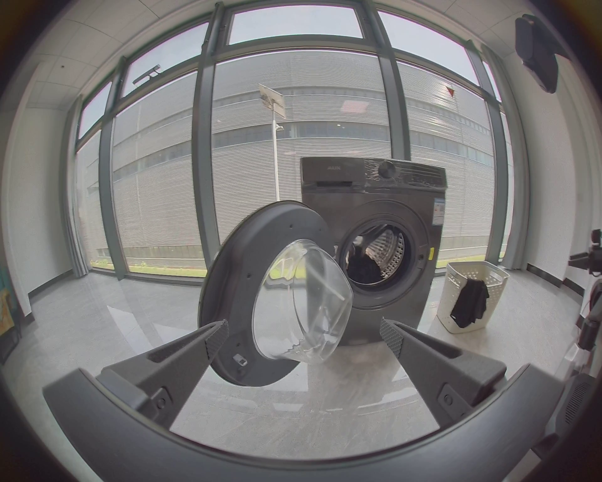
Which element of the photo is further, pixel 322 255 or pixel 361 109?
pixel 361 109

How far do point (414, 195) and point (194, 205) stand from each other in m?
1.419

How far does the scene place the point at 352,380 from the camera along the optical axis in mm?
523

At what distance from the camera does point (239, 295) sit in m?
0.228

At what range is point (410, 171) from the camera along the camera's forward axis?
0.489 m

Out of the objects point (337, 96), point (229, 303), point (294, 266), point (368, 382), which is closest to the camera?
point (229, 303)

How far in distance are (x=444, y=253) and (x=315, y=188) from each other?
5.194 ft

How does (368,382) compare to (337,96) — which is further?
(337,96)

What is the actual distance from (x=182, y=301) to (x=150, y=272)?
2.467 feet

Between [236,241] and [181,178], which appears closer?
[236,241]

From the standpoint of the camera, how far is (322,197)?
524 millimetres

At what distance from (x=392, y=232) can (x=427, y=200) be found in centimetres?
19.3

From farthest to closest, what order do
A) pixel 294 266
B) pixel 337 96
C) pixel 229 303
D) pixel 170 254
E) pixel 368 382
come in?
pixel 170 254 > pixel 337 96 > pixel 368 382 > pixel 294 266 > pixel 229 303

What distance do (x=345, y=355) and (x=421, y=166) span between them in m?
0.865

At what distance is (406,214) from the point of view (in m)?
0.538

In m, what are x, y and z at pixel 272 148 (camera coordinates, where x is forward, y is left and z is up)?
(1.079, 0.199, 0.667)

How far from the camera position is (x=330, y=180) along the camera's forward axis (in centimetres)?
50.0

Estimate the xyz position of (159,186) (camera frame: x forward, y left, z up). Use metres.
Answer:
(1.104, 1.234, 0.469)

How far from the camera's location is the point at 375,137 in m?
1.027

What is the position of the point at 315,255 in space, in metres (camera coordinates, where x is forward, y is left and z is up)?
(0.378, -0.036, -0.034)

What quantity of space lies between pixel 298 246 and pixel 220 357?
0.254 metres

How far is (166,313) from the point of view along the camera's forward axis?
91.7 centimetres

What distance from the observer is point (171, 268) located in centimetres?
137.7
